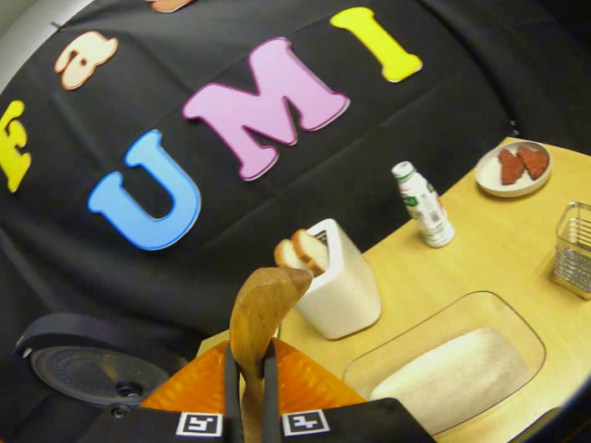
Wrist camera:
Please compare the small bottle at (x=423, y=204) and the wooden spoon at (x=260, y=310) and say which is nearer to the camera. The wooden spoon
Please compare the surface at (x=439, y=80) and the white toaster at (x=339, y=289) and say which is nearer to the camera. The white toaster at (x=339, y=289)
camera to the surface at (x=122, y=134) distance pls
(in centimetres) Around 60.9 centimetres
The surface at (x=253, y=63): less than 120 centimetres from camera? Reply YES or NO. YES
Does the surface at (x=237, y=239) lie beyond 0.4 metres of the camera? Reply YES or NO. YES
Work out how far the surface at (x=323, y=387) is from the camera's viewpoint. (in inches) Around 3.3 inches
